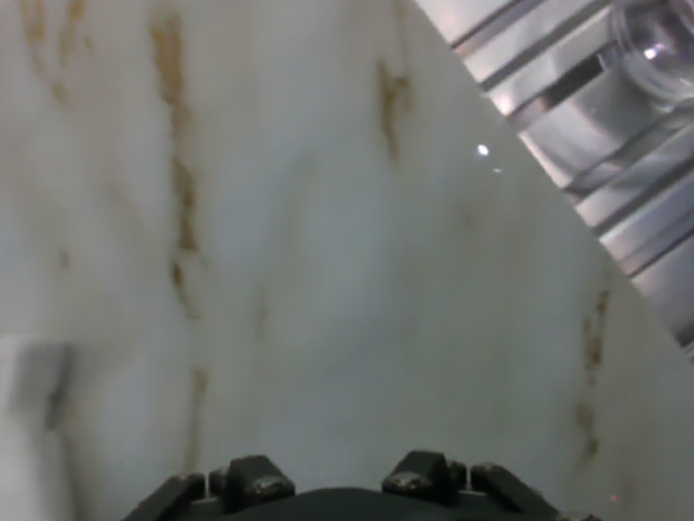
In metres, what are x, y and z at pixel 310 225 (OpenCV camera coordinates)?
(-0.015, -0.015, 0.303)

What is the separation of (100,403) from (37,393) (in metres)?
0.024

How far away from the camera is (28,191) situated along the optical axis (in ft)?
0.996

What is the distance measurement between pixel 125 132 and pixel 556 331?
0.650ft

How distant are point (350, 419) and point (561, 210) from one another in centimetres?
12.4

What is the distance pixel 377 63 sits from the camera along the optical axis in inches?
12.07

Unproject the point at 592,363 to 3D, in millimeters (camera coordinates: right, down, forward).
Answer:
(102, 43, 300)

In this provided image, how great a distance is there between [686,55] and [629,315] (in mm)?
111

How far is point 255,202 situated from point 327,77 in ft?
0.200

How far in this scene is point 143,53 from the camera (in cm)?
30.6

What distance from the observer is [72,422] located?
0.980 feet

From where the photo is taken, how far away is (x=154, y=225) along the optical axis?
11.93 inches

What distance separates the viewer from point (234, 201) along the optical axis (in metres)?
0.303

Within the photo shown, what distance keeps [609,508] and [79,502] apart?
217 mm

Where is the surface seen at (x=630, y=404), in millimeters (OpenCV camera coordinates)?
(117, 60, 299)

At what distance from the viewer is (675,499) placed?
11.69 inches

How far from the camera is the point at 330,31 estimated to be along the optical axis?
30.7 centimetres

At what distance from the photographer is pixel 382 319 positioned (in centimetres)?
30.1
